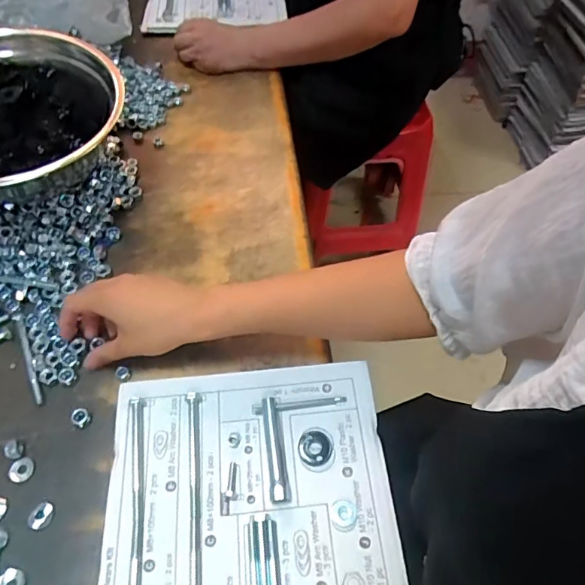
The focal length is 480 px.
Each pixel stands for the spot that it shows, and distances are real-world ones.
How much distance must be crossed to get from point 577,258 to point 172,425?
0.351 meters

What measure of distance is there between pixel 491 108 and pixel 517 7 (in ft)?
1.176

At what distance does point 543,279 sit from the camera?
29.2 centimetres

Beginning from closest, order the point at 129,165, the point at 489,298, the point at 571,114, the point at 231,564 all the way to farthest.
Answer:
1. the point at 489,298
2. the point at 231,564
3. the point at 129,165
4. the point at 571,114

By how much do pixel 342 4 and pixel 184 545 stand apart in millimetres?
696

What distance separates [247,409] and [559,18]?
1649mm

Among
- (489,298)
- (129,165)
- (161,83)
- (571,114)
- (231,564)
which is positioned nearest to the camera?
(489,298)

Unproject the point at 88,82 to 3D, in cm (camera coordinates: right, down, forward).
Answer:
(-25.2, -26.0, 59.7)

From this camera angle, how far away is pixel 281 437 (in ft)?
1.423

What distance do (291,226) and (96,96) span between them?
298mm

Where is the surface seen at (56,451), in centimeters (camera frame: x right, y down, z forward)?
(-21.1, 14.2, 43.3)

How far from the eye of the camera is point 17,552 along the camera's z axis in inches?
15.30

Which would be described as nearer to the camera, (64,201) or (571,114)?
(64,201)

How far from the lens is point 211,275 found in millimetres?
541

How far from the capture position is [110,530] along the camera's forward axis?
0.396m

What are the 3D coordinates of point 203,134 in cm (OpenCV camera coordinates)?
(-12.4, -21.9, 66.8)

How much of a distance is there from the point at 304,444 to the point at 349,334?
0.108 m

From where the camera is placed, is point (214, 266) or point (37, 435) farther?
point (214, 266)

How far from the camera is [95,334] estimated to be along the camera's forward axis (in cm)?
48.8

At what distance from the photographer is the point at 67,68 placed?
59.0 cm

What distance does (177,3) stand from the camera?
841 mm

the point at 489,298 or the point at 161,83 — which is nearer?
the point at 489,298

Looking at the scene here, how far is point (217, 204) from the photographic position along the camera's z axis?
598 mm
